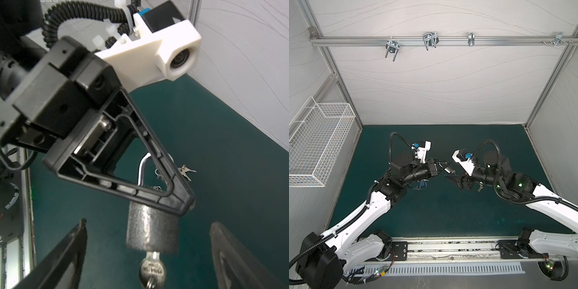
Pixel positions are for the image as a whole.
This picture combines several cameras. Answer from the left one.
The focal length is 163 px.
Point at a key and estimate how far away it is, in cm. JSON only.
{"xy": [152, 270], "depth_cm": 9.4}
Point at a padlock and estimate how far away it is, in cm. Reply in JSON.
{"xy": [152, 227], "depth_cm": 9.4}
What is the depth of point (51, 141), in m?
0.10
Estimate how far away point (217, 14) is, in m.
0.59
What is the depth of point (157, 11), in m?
0.12
